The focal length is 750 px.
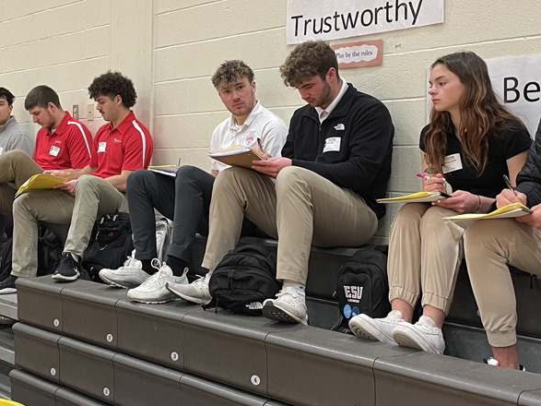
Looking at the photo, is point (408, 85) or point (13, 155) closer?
point (408, 85)

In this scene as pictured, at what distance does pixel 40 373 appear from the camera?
3.06 metres

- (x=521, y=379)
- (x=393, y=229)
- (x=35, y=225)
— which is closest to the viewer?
(x=521, y=379)

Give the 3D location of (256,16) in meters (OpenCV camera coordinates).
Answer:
(-0.07, -0.86, 3.47)

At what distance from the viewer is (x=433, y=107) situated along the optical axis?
8.29 ft

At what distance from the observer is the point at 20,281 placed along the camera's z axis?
3.17 m

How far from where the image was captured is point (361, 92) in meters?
2.95

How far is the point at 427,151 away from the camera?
100 inches

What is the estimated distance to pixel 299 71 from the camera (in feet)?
9.09

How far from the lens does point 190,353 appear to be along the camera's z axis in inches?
96.8

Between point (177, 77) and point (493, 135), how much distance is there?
76.3 inches

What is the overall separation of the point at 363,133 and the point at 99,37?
2.14 m

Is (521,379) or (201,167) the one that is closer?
(521,379)

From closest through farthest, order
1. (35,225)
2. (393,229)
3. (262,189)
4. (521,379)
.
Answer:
(521,379) < (393,229) < (262,189) < (35,225)

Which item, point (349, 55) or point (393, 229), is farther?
point (349, 55)

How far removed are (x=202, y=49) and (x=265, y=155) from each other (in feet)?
4.24

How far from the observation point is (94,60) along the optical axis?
435 cm

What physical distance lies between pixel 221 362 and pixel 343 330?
39cm

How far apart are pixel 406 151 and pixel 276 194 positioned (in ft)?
2.43

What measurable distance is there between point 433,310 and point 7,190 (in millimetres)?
2578

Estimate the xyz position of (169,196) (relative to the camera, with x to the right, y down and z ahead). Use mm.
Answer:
(-436, -30, 3212)

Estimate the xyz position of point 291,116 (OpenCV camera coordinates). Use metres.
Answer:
(0.09, -0.37, 3.28)

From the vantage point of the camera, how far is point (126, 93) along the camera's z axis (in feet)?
12.6
